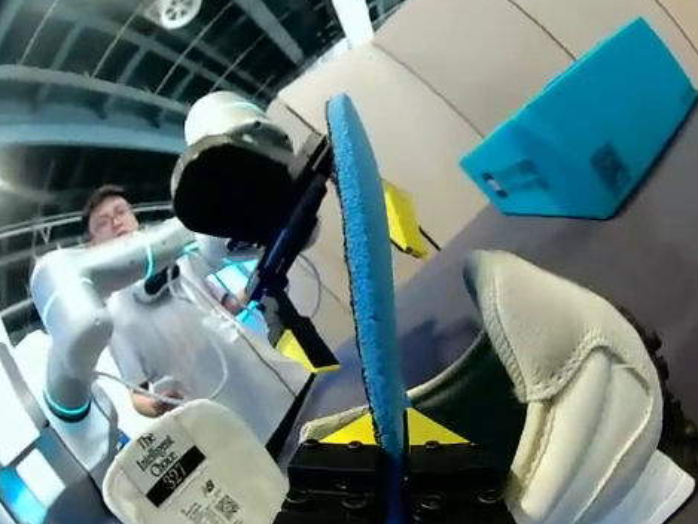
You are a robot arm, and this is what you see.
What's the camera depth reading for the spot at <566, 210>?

The spot at <566, 210> sits about 313 mm away.

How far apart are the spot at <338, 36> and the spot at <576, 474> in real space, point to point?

About 6561 mm, straight-line.

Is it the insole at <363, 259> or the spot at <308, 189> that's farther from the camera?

The more distant is the spot at <308, 189>.

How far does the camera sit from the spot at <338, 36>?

That's 4900 mm.

